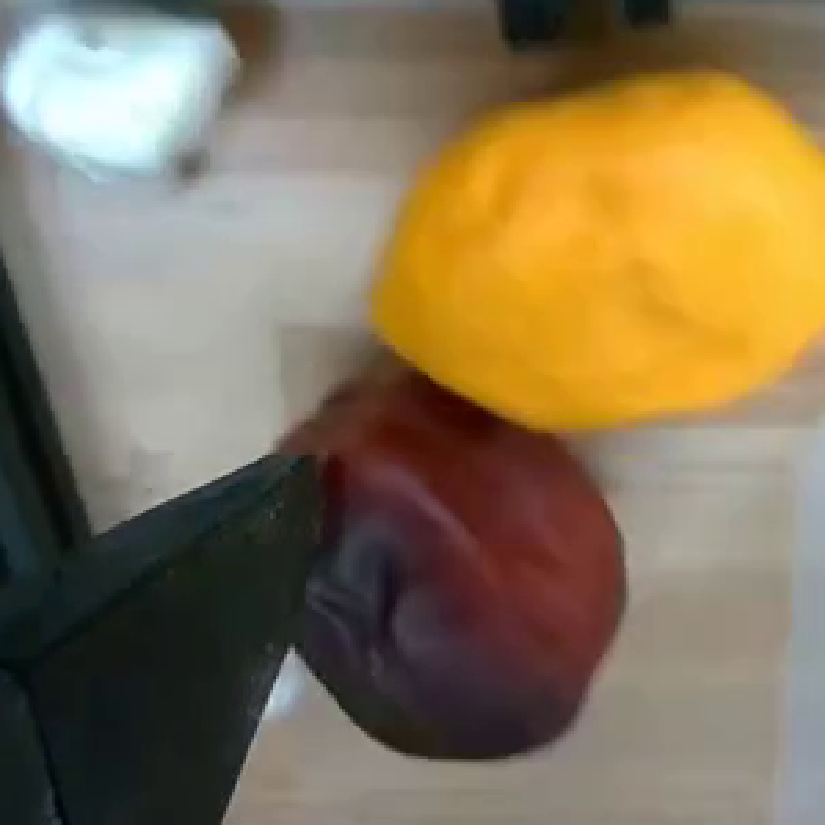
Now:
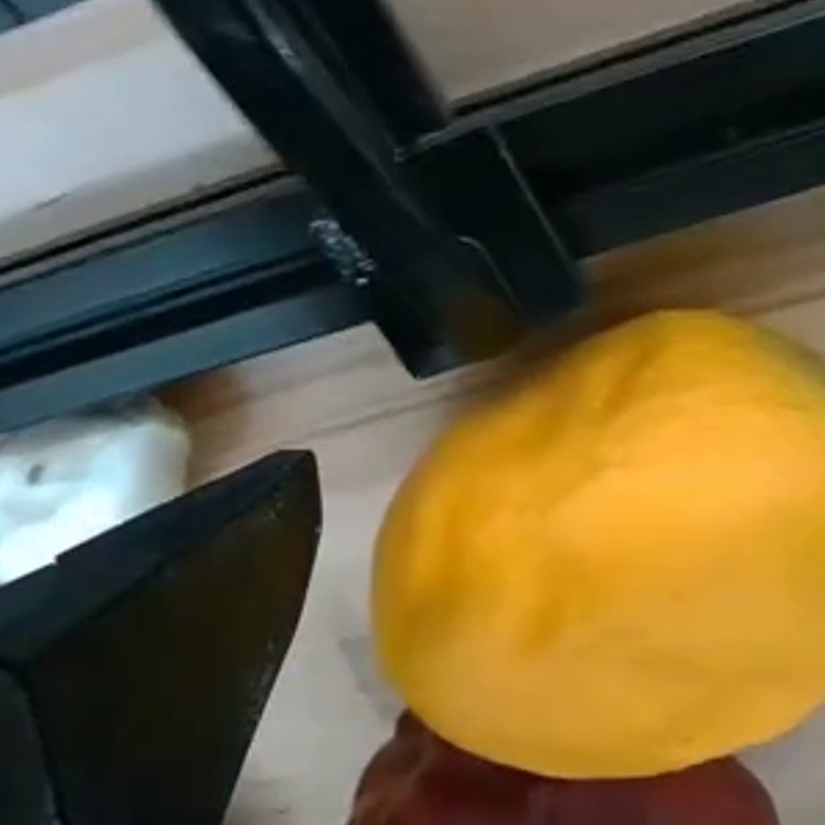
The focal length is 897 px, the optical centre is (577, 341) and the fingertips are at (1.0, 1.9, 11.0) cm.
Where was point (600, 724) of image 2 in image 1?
[586, 356]
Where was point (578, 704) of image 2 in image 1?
[576, 333]
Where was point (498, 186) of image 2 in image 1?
out of view
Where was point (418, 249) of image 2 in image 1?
out of view
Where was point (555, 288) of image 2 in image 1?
[655, 6]
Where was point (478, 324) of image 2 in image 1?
[588, 11]
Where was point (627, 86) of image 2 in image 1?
out of view
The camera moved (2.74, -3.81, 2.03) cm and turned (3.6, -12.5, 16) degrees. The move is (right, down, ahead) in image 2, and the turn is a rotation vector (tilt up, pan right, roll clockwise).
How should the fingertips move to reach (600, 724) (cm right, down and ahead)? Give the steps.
In image 1: (586, 356)
Lens distortion: small
Without the rotation = (586, 356) rotated by (-3.6, 12.5, -16) degrees = (795, 382)
Disparity in y = 382 − 724 = -342 px
Pixels from centre = 382 − 341 = 41 px
Depth = (focal length × move down − pixels from centre × move ahead) / disparity = (897 × (-3.81) − 41 × 2.03) / (-342) = (-3417.57 − 83.23) / (-342) = -3500.8 / (-342) = 10.2 cm
Right of the camera = (x − centre x) × depth / focal length = (600 − 577) × 10.2 / 897 = 0.3 cm
Down from the camera = (y − centre y) × depth / focal length = (724 − 341) × 10.2 / 897 = 4.4 cm
From the fingertips = (right, down, depth) − fingertips = (0.3, 4.4, 10.2) − (1.0, 1.9, 11.0) = (-0.7, 2.5, -0.8) cm
Would the fingertips close on that exact spot? no
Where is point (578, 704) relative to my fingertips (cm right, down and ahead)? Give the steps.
In image 1: (576, 333)
Lens distortion: small
Without the rotation = (576, 333) rotated by (-3.6, 12.5, -16) degrees = (778, 362)
Disparity in y = 362 − 704 = -342 px
Pixels from centre = 362 − 341 = 21 px
Depth = (focal length × move down − pixels from centre × move ahead) / disparity = (897 × (-3.81) − 21 × 2.03) / (-342) = (-3417.57 − 42.63) / (-342) = -3460.2 / (-342) = 10.1 cm
Right of the camera = (x − centre x) × depth / focal length = (578 − 577) × 10.1 / 897 = 0.0 cm
Down from the camera = (y − centre y) × depth / focal length = (704 − 341) × 10.1 / 897 = 4.1 cm
From the fingertips = (right, down, depth) − fingertips = (0.0, 4.1, 10.1) − (1.0, 1.9, 11.0) = (-1.0, 2.2, -0.9) cm
Would the fingertips close on that exact spot? maybe
